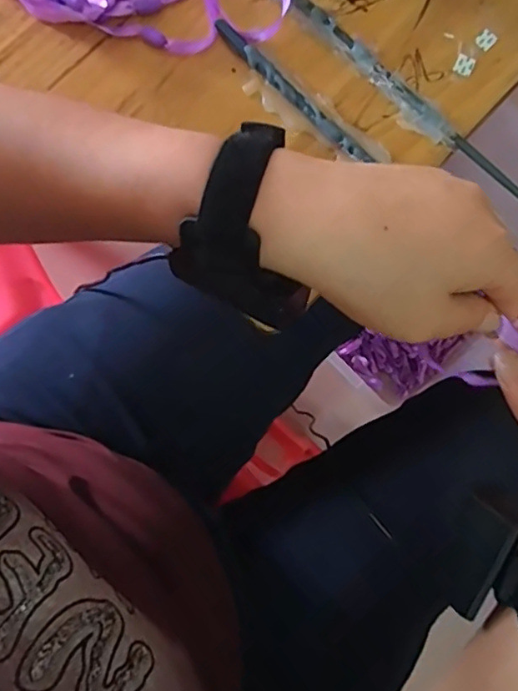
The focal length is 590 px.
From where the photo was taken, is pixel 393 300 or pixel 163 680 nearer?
pixel 393 300

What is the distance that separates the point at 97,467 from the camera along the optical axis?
41.1 cm

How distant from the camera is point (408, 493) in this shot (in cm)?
47.2

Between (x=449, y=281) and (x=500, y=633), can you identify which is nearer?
(x=449, y=281)

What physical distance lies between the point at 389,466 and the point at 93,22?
400 millimetres

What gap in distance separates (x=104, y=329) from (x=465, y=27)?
33.4 centimetres

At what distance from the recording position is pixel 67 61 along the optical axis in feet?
1.140

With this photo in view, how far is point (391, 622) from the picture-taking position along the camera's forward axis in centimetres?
40.0

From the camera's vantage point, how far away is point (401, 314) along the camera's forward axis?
24.3cm

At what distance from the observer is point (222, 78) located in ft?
1.121

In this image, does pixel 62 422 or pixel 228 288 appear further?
pixel 62 422

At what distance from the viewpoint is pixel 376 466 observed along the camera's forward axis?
1.687 feet

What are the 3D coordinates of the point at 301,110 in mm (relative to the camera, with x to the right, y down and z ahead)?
(26, -142, 336)

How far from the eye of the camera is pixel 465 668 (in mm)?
329

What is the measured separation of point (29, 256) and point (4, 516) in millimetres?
590

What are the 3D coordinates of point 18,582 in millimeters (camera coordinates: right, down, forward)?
(-95, 92, 253)

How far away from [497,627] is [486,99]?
0.992 feet

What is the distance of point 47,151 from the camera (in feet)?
0.816

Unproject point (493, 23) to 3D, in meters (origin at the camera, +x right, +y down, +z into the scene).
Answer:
(0.148, -0.204, 0.341)

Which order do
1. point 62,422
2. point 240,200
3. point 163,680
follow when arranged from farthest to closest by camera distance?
point 62,422, point 163,680, point 240,200

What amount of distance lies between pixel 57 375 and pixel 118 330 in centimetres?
5.5

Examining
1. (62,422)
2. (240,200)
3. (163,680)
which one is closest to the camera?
(240,200)

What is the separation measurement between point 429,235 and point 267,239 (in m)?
0.065
